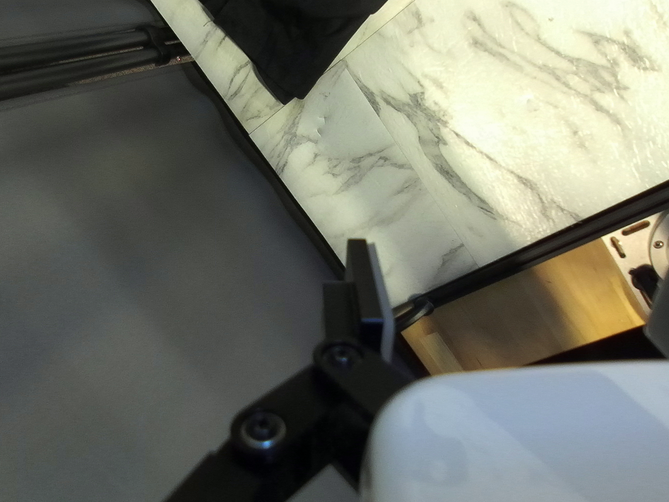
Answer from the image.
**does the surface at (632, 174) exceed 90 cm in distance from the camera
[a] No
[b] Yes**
[a]

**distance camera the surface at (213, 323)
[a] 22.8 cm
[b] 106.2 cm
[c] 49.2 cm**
[c]

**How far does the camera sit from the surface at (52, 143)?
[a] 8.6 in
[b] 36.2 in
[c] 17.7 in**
[c]

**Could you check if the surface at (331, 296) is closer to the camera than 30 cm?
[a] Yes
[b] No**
[a]

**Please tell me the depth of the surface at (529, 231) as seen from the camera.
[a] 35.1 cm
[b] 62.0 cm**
[b]

